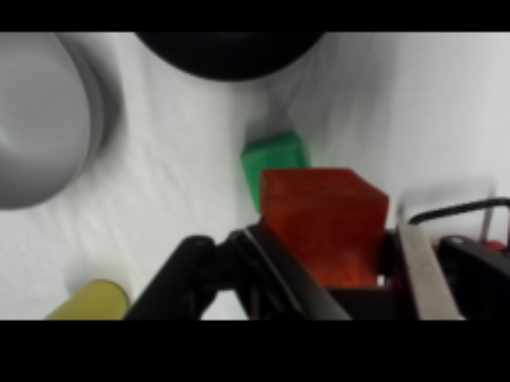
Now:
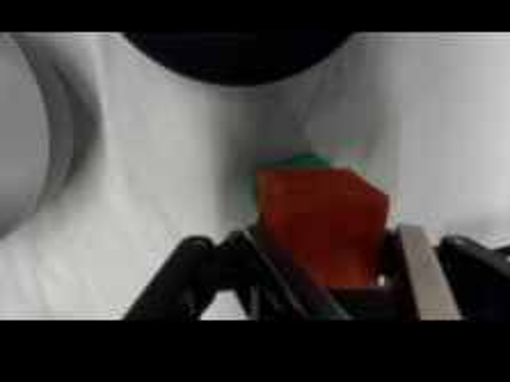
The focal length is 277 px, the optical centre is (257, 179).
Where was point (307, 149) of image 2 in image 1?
[290, 129]
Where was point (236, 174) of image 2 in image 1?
[232, 149]
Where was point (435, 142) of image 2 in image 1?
[396, 124]
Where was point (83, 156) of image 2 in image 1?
[110, 133]
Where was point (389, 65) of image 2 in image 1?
[359, 58]
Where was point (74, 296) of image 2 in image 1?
[105, 243]
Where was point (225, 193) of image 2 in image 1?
[223, 163]
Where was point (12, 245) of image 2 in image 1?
[56, 203]
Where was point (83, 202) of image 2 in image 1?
[111, 169]
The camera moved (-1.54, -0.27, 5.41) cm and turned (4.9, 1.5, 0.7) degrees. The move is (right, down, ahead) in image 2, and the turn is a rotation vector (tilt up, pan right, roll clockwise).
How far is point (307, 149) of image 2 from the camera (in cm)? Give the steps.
In image 1: (290, 129)
Lens distortion: small
Corrected for the turn = (290, 129) rotated by (-4.9, -1.5, -0.7) degrees = (282, 153)
Shift in x = 282 - 307 = -25 px
Pixels from centre = 282 - 257 = 25 px
Depth = (focal length * move right - pixels from centre * move ahead) / shift = (277 * (-1.54) - 25 * 5.41) / (-25) = (-426.58 - 135.25) / (-25) = -561.83 / (-25) = 22.5 cm
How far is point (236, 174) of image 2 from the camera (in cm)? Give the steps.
In image 1: (232, 149)
Lens distortion: small
Corrected for the turn = (232, 149) rotated by (-4.9, -1.5, -0.7) degrees = (225, 173)
Shift in x = 225 - 236 = -11 px
Pixels from centre = 225 - 257 = -32 px
Depth = (focal length * move right - pixels from centre * move ahead) / shift = (277 * (-1.54) - (-32) * 5.41) / (-11) = (-426.58 - (-173.12)) / (-11) = -253.46 / (-11) = 23.0 cm
